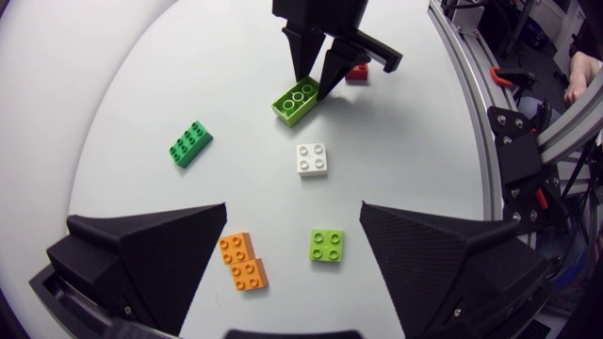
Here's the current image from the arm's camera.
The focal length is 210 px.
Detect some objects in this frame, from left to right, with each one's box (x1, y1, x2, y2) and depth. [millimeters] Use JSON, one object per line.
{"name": "orange toy brick", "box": [219, 233, 255, 265], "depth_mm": 205}
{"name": "orange toy brick", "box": [230, 259, 268, 291], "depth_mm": 192}
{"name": "white toy brick", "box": [297, 143, 328, 177], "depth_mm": 225}
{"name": "red toy brick", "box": [345, 64, 368, 80], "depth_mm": 262}

